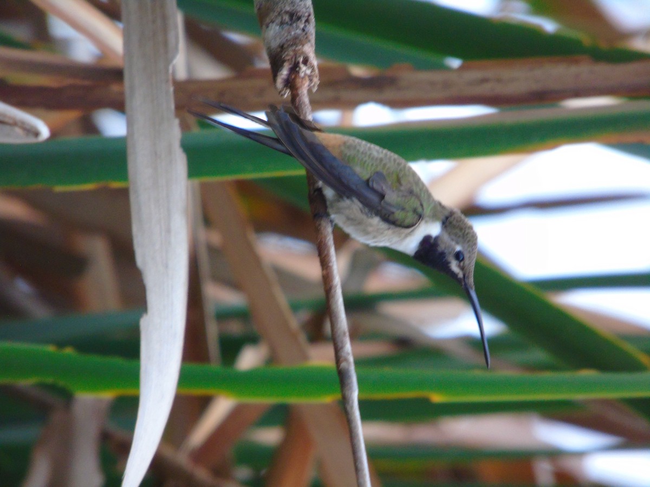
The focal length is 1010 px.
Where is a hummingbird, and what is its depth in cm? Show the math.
Position in the image: (372, 196)
Endpoints: (203, 100), (489, 357)
Size in pixels = sqrt((489 - 203)^2 + (357 - 100)^2) = 385 px
True size: about 12.8 cm
Depth = focal length * true size / size in pixels = 1010 * 12.8 / 385 = 33.6 cm
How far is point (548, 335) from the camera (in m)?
0.340
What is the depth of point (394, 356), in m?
0.468
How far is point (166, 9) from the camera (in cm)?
25.6
